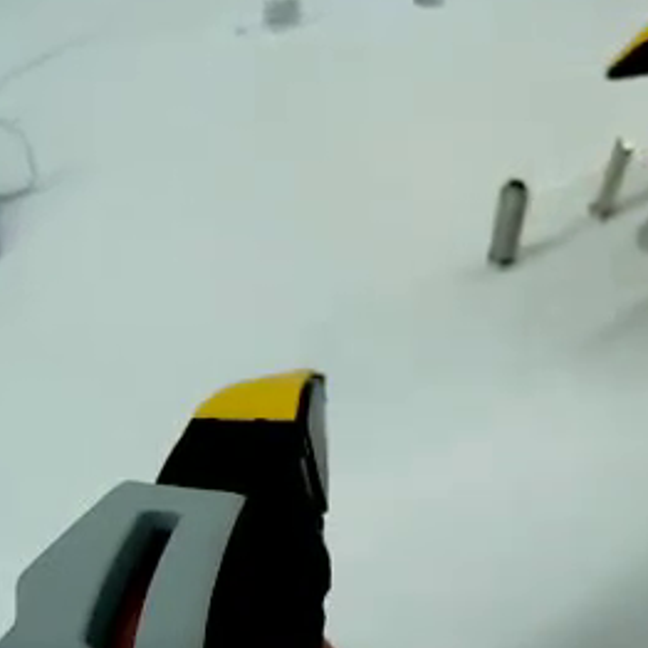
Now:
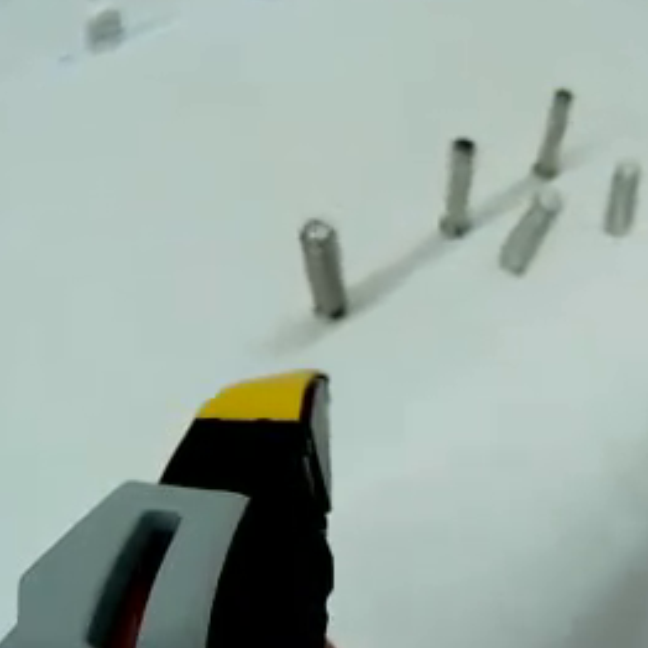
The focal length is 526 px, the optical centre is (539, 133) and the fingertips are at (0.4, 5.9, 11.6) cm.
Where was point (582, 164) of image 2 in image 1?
out of view
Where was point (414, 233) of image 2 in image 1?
[569, 211]
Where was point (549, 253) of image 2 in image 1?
out of view
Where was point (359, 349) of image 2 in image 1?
[496, 310]
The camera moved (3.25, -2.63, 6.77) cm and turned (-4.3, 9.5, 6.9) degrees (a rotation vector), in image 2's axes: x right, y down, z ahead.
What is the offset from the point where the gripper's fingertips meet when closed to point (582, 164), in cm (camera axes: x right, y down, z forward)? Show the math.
Same point in image 1: out of view, so can't triangulate
Estimated depth ≈ 33.5 cm
Right of the camera = (x - centre x) * depth / focal length = (582 - 539) * 33.5 / 526 = 2.7 cm
Down from the camera = (y - centre y) * depth / focal length = (164 - 133) * 33.5 / 526 = 2.0 cm
Offset = (right, down, depth) - fingertips = (2.7, 2.0, 33.5) - (0.4, 5.9, 11.6) = (2.3, -3.9, 21.9) cm
Between the fingers? no
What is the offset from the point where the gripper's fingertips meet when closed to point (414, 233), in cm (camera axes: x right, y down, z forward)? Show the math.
Same point in image 1: (569, 211)
Lens distortion: small
Corrected for the turn = (569, 211) rotated by (4.3, -9.5, -6.9) degrees = (489, 172)
Disparity in x = 489 - 414 = 75 px
Pixels from centre = 489 - 539 = -50 px
Depth = (focal length * move right - pixels from centre * move ahead) / disparity = (526 * 3.25 - (-50) * 6.77) / 75 = (1709.5 - (-338.5)) / 75 = 2048 / 75 = 27.3 cm
Right of the camera ≈ -6.7 cm
Down from the camera ≈ 5.4 cm
Offset = (right, down, depth) - fingertips = (-6.7, 5.4, 27.3) - (0.4, 5.9, 11.6) = (-7.1, -0.5, 15.7) cm
Between the fingers? no
